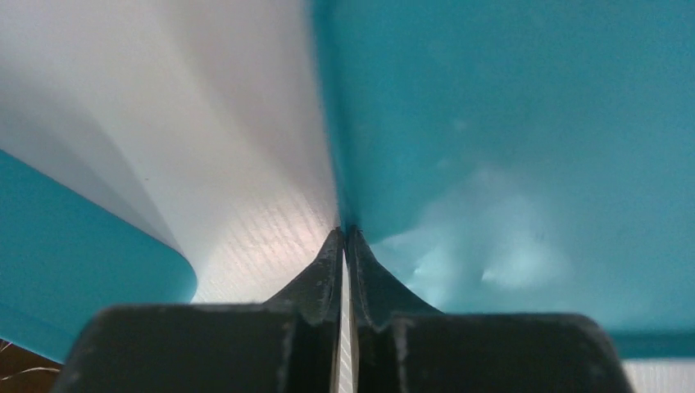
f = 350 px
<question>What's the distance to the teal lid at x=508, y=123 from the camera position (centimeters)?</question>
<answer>about 12.5 centimeters</answer>
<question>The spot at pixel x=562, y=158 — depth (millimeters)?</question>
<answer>about 131 millimeters</answer>
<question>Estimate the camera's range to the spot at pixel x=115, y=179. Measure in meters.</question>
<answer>about 0.145 meters</answer>
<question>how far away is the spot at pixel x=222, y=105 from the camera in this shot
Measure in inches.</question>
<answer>about 5.0 inches</answer>
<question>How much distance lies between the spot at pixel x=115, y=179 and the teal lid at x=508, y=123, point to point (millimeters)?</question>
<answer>about 156 millimeters</answer>
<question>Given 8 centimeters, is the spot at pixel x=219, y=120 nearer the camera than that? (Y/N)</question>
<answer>N</answer>
